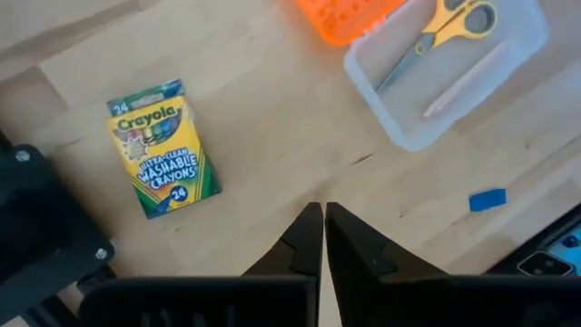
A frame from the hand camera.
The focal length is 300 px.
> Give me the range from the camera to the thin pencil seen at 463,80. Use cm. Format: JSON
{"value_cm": 34}
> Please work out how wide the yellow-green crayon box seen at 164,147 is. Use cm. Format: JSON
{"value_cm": 7}
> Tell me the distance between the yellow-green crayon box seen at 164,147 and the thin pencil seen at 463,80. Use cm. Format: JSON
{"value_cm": 33}
